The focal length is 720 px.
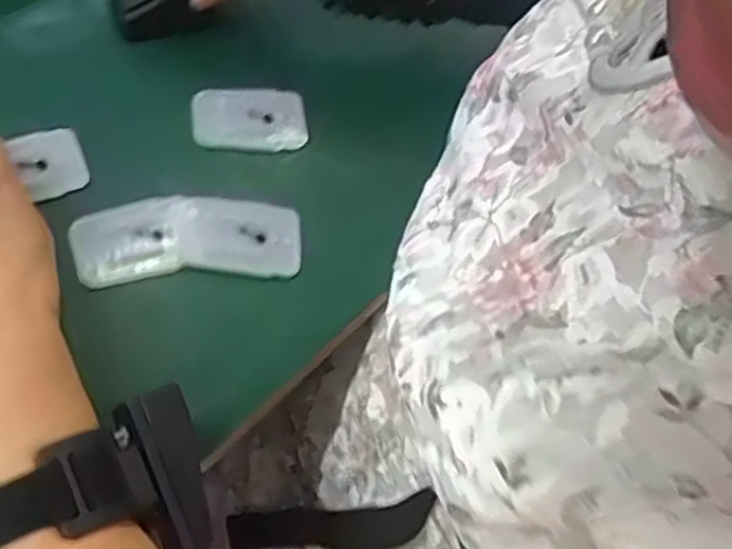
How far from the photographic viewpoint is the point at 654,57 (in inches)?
8.34

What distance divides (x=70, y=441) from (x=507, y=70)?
0.724 ft

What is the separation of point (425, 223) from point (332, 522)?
198mm

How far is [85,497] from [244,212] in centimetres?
19.5

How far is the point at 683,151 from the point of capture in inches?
7.57

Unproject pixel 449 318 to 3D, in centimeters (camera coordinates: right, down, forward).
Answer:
(2.6, 1.4, 24.2)

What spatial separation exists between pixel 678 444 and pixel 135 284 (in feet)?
0.939

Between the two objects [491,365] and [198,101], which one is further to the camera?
[198,101]

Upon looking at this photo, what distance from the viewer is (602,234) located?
219mm

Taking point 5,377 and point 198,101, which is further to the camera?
point 198,101

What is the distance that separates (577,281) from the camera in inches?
8.60

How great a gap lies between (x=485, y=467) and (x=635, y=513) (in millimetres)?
40

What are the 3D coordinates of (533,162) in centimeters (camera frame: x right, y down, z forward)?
(5.8, -4.0, 26.8)

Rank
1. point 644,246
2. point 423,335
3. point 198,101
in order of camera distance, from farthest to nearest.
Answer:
point 198,101, point 423,335, point 644,246

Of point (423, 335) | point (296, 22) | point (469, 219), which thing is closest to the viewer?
point (423, 335)

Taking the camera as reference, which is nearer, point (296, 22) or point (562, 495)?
point (562, 495)

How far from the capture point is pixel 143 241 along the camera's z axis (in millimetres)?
383

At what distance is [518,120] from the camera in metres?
0.285

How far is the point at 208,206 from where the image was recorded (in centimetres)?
39.9

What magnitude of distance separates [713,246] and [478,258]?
0.087 m

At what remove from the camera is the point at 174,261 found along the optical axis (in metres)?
0.382

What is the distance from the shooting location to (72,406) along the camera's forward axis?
0.868 feet

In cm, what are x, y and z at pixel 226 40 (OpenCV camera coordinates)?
(-9.3, -15.6, 46.3)
